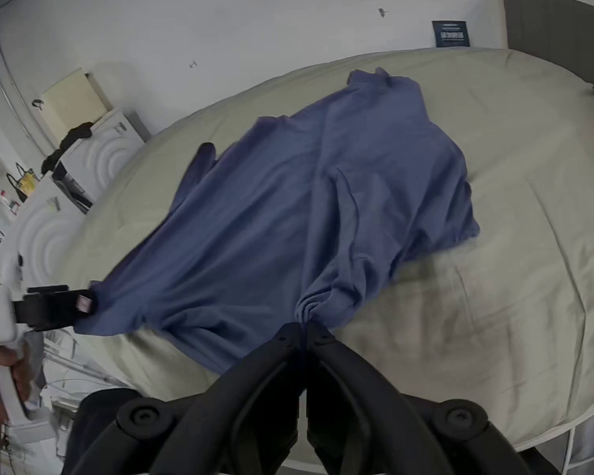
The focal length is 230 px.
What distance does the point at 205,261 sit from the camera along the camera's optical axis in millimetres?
244

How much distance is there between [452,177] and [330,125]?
18.6 cm

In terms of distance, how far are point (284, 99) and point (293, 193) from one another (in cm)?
43.5

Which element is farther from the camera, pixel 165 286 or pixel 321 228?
pixel 165 286

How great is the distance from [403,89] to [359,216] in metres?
0.294

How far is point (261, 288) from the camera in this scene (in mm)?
204

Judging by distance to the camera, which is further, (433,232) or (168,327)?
(168,327)

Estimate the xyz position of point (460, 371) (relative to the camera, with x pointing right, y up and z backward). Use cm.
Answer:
(11.4, -9.6, -11.3)

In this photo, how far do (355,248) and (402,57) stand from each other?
0.744 m

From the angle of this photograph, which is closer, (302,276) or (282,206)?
(302,276)

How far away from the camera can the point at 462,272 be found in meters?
0.152

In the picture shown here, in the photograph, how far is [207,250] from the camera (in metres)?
0.252

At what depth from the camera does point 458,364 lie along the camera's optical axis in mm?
116

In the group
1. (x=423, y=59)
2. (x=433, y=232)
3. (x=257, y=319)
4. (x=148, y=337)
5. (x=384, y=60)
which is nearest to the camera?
(x=433, y=232)

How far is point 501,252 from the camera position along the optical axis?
14.4 cm

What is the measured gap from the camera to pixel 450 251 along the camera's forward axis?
0.166 metres

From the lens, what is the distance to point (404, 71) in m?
0.431

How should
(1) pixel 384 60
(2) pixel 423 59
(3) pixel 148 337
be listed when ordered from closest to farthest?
1. (3) pixel 148 337
2. (2) pixel 423 59
3. (1) pixel 384 60

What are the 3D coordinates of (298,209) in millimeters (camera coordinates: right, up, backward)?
(2, 30, -240)

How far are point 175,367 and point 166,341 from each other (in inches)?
1.20

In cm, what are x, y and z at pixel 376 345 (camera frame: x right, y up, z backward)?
(5.9, -8.0, -14.9)

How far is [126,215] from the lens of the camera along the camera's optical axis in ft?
1.612

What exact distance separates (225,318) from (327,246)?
0.115 m
